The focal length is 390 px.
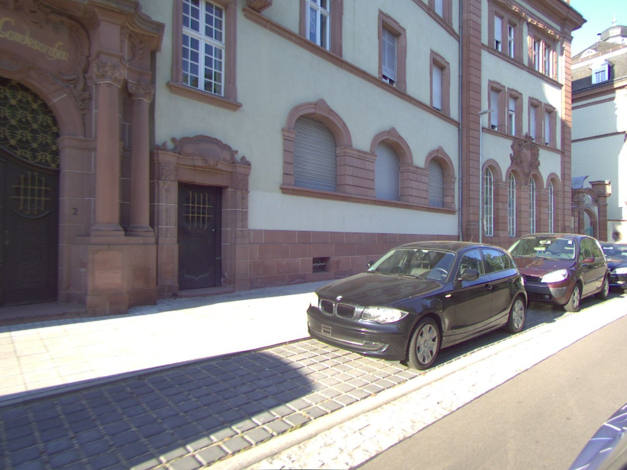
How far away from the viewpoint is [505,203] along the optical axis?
68.2ft

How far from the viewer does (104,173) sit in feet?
21.2

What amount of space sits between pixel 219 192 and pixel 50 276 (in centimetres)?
387

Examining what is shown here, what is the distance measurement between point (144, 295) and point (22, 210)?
8.09 feet

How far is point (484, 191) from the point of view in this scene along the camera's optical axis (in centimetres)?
1966

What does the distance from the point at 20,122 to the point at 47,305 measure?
301 cm

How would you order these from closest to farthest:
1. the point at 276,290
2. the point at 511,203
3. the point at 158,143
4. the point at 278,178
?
the point at 158,143 < the point at 276,290 < the point at 278,178 < the point at 511,203

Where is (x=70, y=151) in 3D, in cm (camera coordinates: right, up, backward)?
(-428, 141, -672)

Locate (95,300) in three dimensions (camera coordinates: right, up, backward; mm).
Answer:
(-3546, -1035, -6264)

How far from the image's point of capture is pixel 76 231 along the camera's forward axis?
22.2ft

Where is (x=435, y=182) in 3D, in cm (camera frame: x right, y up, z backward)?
(555, 232, -1784)

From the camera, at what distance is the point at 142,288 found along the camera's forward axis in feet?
23.4

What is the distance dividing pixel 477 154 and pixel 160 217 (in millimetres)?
16105

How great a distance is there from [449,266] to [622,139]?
1609 inches

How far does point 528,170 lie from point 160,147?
20634 millimetres

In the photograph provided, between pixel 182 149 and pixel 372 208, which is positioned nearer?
pixel 182 149

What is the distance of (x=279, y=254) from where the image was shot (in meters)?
10.3

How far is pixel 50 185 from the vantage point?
269 inches

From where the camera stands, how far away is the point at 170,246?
7.95 m

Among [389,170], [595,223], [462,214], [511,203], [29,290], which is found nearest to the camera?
[29,290]

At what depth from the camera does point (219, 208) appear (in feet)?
30.6

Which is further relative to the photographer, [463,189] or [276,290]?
[463,189]

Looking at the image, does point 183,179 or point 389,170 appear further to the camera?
point 389,170
